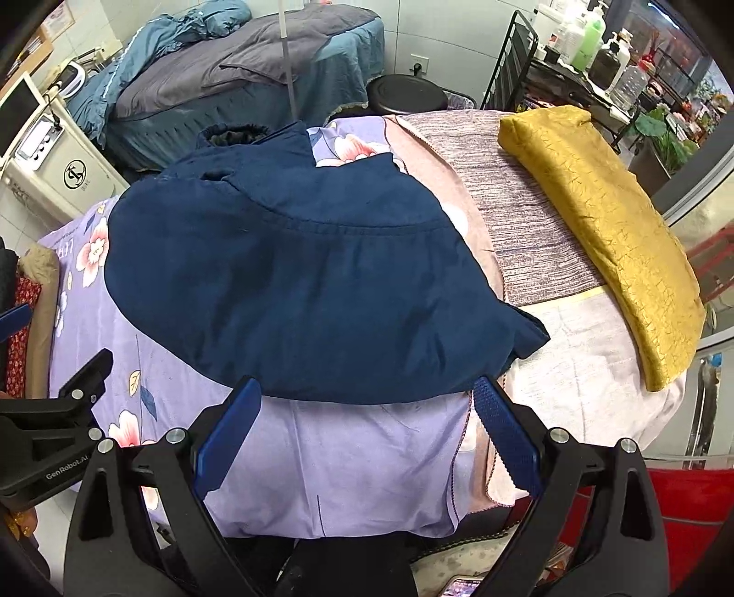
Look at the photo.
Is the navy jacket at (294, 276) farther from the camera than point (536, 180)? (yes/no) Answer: No
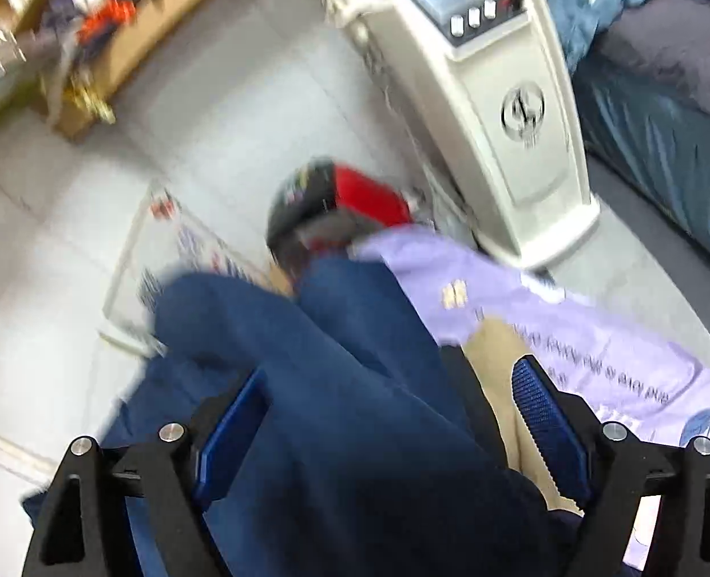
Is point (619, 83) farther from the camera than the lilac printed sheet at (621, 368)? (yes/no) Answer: Yes
